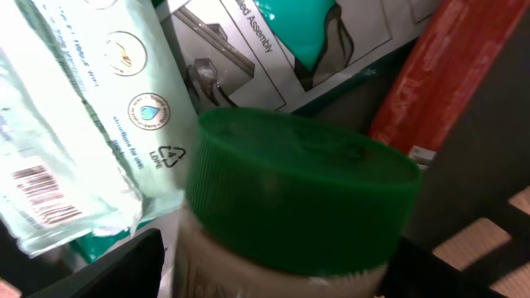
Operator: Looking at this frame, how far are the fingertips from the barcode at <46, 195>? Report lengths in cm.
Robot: 7.7 centimeters
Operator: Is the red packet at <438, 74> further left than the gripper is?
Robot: no
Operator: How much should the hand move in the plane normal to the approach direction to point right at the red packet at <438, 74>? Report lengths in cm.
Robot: right by 6.3 centimeters and up by 5.4 centimeters
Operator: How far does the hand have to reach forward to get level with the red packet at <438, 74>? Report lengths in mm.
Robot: 28 millimeters
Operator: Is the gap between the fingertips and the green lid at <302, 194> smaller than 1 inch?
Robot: no
